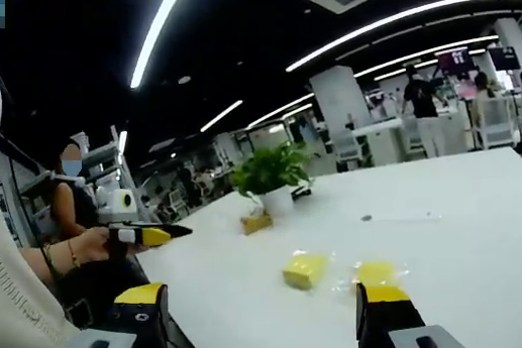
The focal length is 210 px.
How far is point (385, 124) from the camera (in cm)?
304.7
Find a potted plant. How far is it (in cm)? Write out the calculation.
Position in the image: (274, 168)
Edges: (258, 196), (293, 146)
Span in pixels = √((293 - 258)² + (196 - 146)²) = 61 px
Physical span ≈ 29.0 cm
Distance = focal length × physical span / span in pixels = 210 × 29.0 / 61 = 99.8 cm
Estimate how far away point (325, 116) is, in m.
5.579
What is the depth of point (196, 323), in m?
0.453
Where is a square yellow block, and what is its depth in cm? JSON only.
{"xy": [303, 272], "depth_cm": 45.3}
